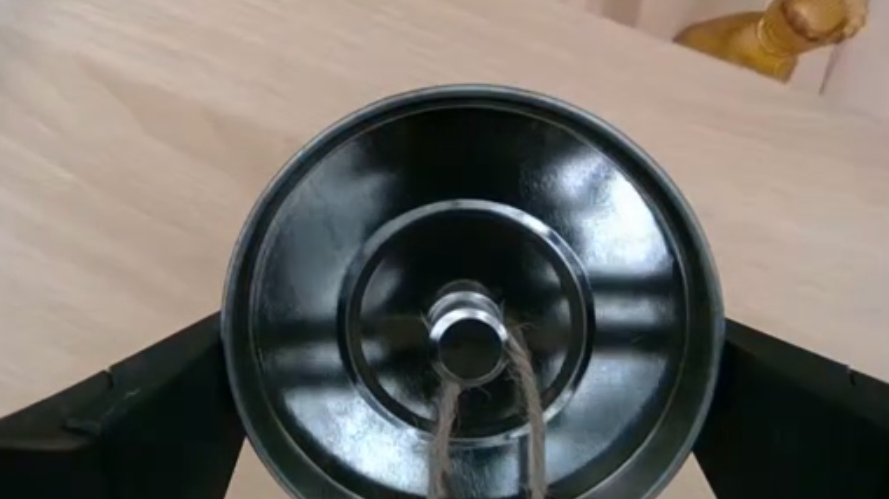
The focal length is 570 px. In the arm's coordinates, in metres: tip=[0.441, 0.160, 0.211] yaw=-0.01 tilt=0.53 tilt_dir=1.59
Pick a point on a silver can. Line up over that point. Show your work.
Silver can: pixel (475, 360)
Spot straight below the gripper: (463, 330)
Offset right in the picture ≈ -0.001 m
Offset up in the picture ≈ -0.004 m
Picture right, in the arm's axes = (cos(yaw), sin(yaw)) = (cos(-0.01), sin(-0.01)) = (1.000, -0.010)
Picture up, in the arm's axes = (-sin(yaw), cos(yaw)) = (0.010, 1.000)
Move = offset right × picture right + offset up × picture up = -0.001 × (1.000, -0.010) + (-0.004) × (0.010, 1.000) = (-0.001, -0.004) m
New position = tip + move = (0.441, 0.160) + (-0.001, -0.004) = (0.440, 0.156) m
Length of the move = √((-0.001)² + (-0.004)²) = 0.004 m
Lined up before moving (within 0.02 m)? 0.004 < 0.02, so yes
